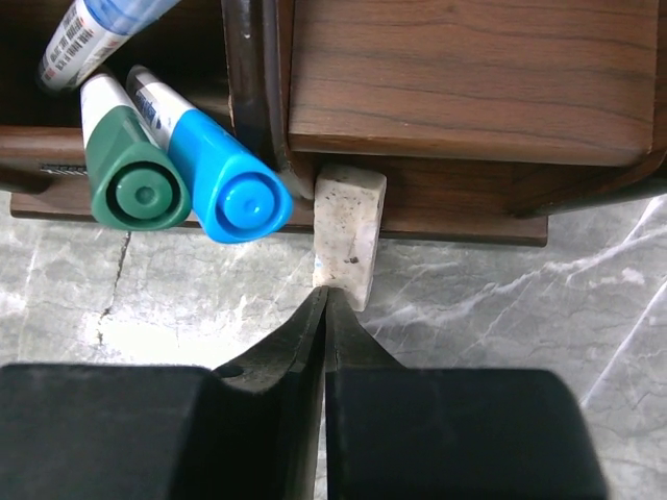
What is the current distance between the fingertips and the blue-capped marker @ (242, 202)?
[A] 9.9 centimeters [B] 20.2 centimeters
[A]
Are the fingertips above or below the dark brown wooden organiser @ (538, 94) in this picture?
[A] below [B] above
[A]
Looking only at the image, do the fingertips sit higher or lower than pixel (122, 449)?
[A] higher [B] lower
[A]
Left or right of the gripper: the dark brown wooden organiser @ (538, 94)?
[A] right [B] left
[A]
